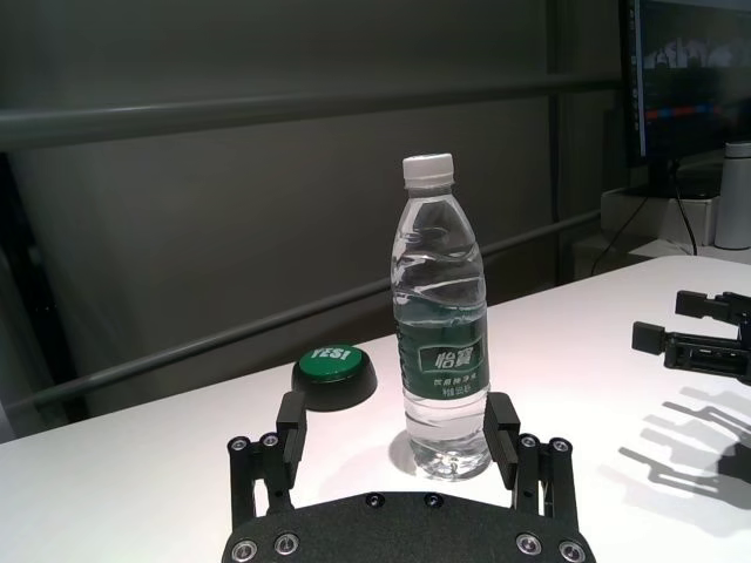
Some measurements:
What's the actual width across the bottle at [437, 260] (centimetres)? My estimate is 5.9 centimetres.
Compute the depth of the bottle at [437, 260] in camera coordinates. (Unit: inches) Maybe 11.4 inches.
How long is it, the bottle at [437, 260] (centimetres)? I'd say 22.6 centimetres.
